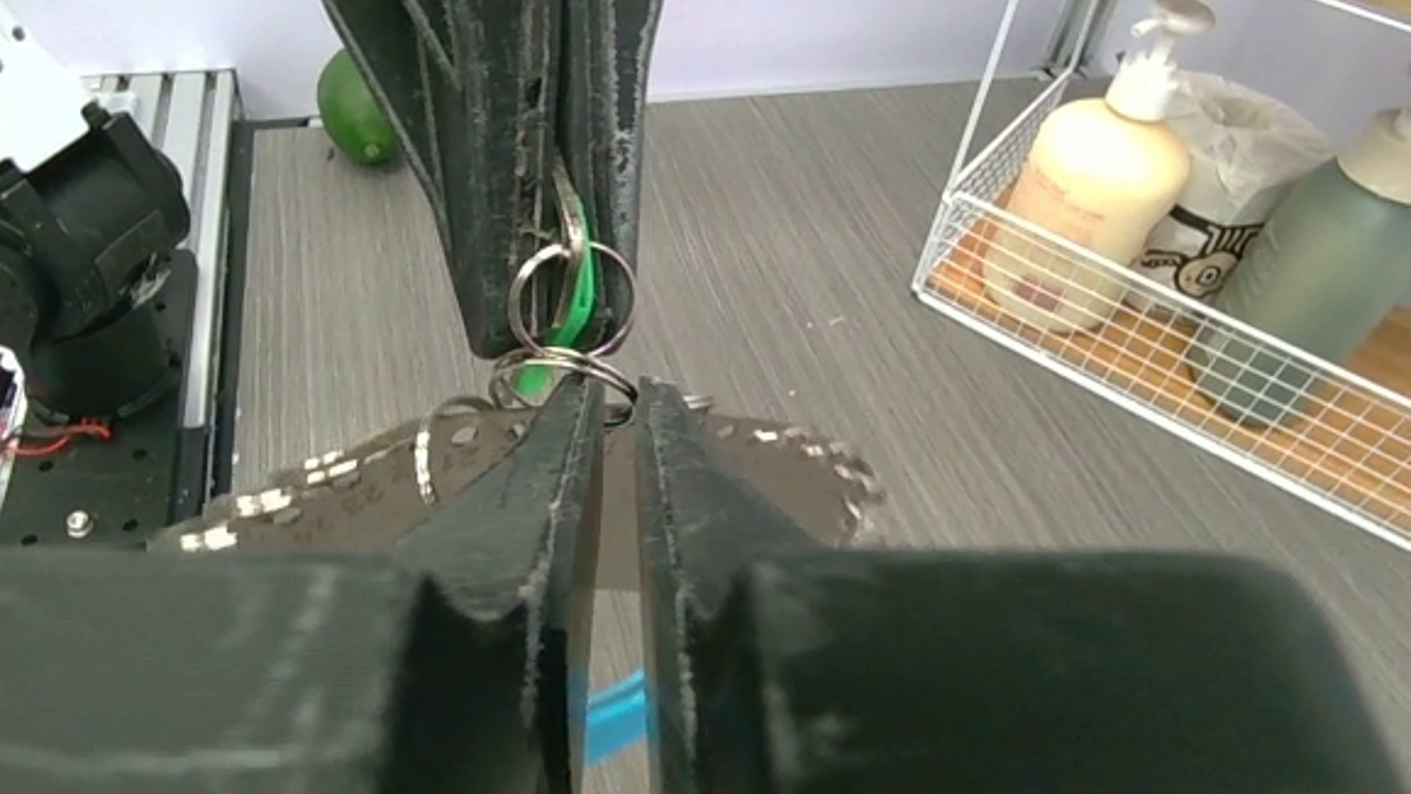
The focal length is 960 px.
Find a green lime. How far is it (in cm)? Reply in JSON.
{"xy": [355, 123], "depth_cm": 60.6}
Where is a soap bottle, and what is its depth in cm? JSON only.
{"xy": [1104, 172], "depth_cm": 48.2}
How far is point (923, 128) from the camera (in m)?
0.728
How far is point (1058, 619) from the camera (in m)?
0.033
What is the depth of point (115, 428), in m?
0.450
